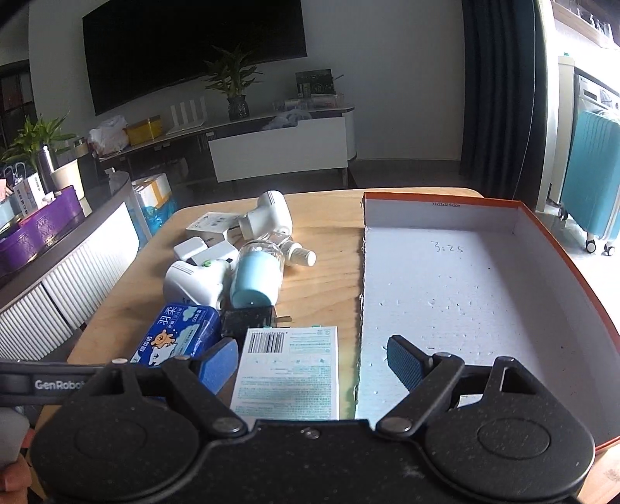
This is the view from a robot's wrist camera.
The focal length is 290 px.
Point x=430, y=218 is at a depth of 34.1 cm.
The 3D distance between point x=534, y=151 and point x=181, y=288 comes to 130.9 cm.
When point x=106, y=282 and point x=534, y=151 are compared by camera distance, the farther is point x=534, y=151.
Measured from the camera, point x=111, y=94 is 118.0 cm away.
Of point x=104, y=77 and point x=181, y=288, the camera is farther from point x=104, y=77.
